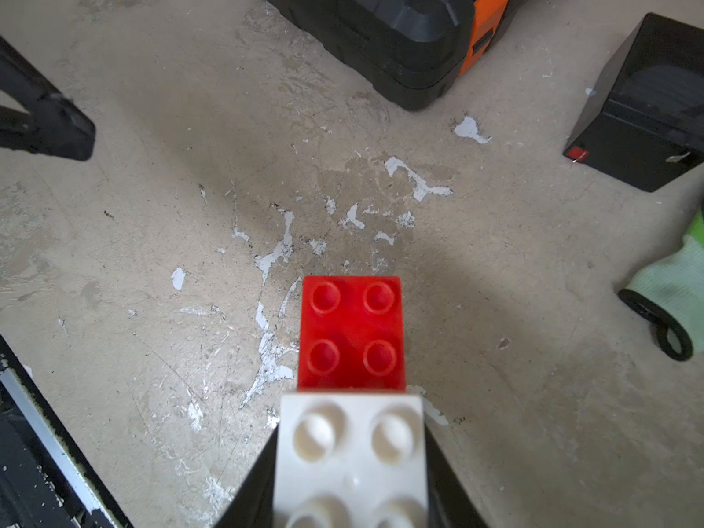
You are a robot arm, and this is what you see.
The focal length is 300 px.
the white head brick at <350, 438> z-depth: 7 centimeters
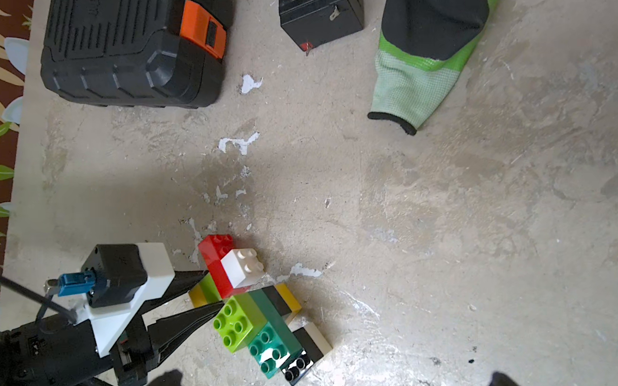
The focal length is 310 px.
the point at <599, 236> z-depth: 21 centimeters
